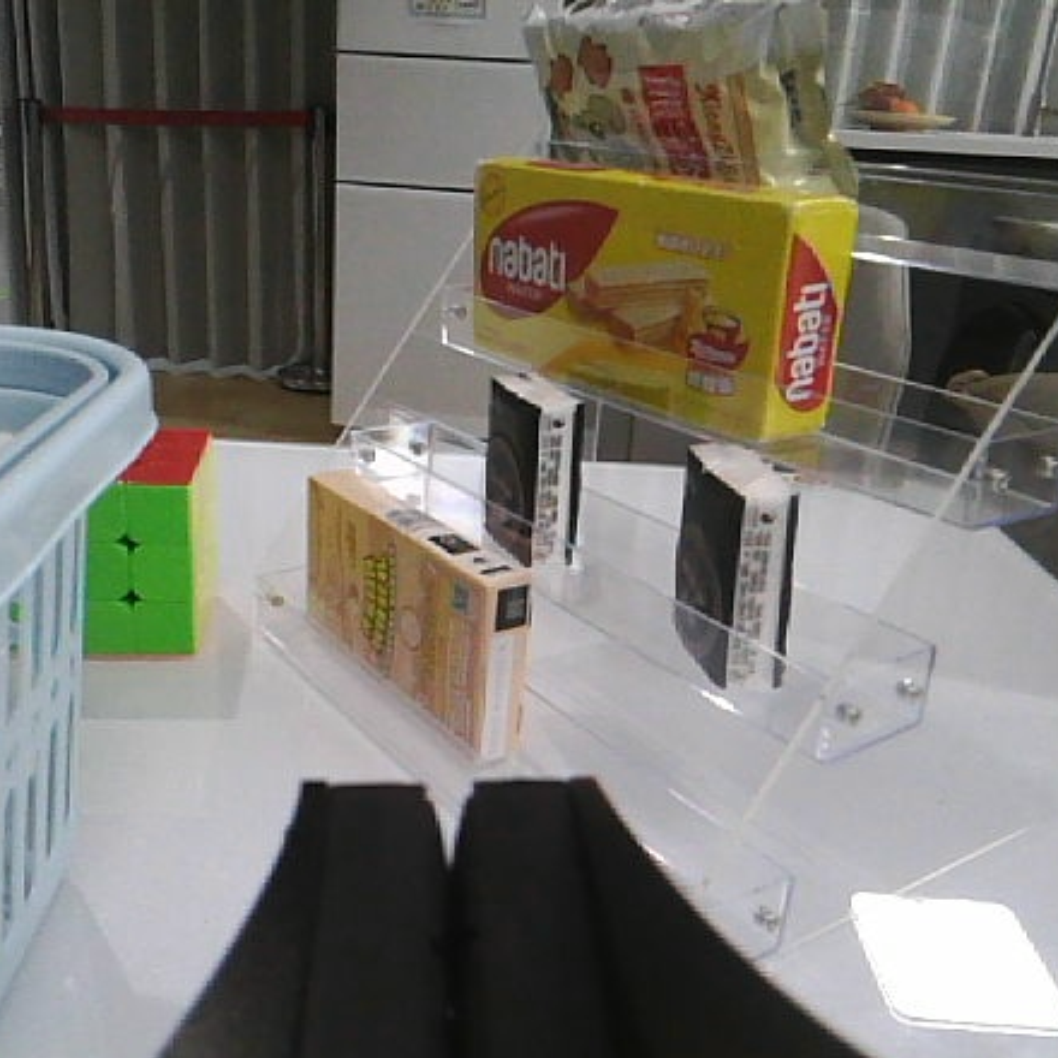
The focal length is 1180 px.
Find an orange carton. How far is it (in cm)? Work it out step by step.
Location: (672, 294)
Endpoints: (642, 405), (669, 175)
Apparent size = sqrt((669 - 642)**2 + (405 - 175)**2) = 232 px
True size ~ 9.4 cm
Distance from the camera = focal length * true size / apparent size = 1180 * 9.4 / 232 = 47.8 cm
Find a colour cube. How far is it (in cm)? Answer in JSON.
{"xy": [150, 522], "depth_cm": 55.4}
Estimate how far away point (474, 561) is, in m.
0.490
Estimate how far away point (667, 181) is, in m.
0.486
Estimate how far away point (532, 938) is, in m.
0.090
